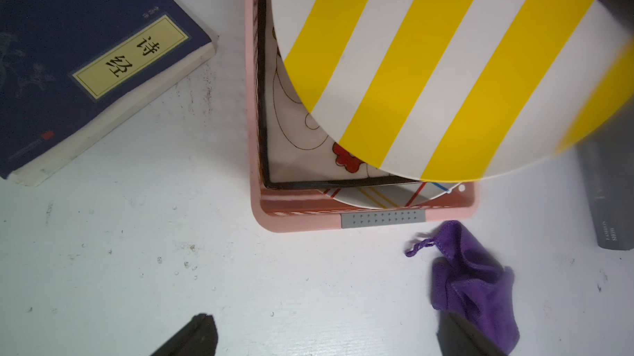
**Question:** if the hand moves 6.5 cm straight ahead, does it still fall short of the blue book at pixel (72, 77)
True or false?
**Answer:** True

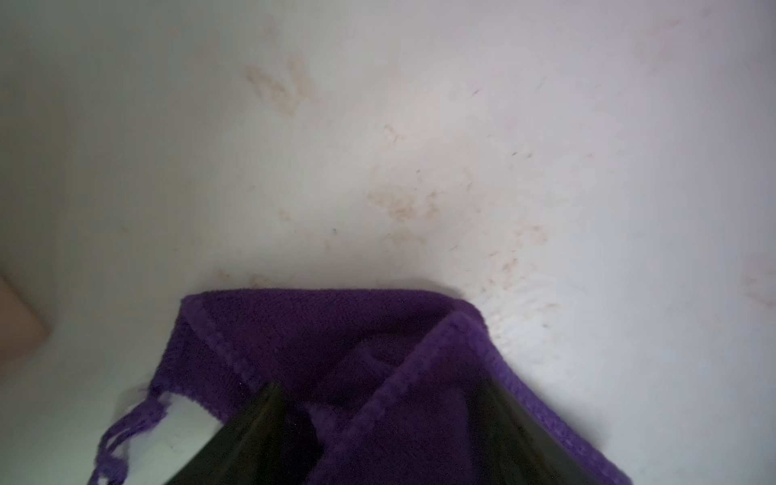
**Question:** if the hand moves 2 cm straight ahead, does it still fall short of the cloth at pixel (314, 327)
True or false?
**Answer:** False

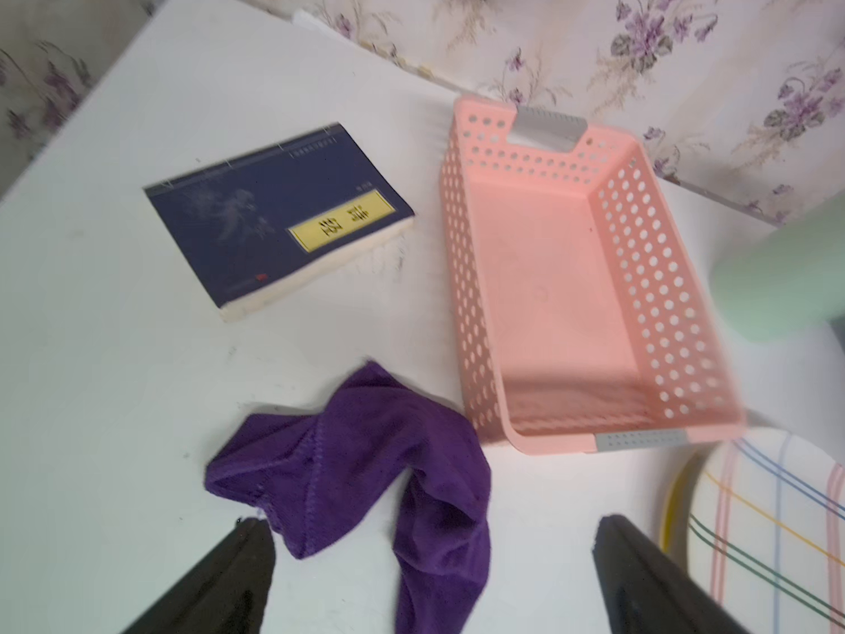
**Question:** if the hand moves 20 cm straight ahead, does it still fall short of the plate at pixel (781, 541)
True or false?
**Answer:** False

